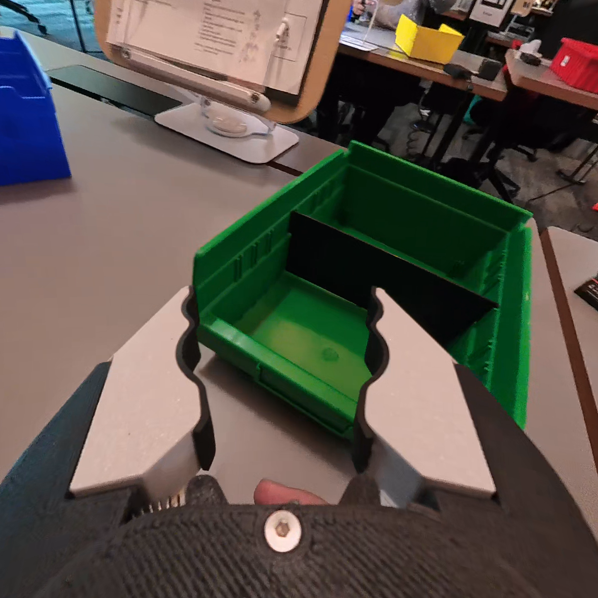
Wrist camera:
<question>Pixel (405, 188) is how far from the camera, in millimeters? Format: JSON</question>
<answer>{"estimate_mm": 385}</answer>
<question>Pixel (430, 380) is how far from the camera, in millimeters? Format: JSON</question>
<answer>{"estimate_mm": 83}</answer>
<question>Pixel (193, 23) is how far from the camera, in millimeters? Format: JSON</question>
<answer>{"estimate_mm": 416}</answer>
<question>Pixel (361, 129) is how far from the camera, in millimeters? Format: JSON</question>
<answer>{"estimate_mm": 1920}</answer>
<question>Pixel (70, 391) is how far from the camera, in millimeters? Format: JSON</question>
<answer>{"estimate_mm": 222}</answer>
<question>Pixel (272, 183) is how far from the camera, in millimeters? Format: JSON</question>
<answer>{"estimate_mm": 489}</answer>
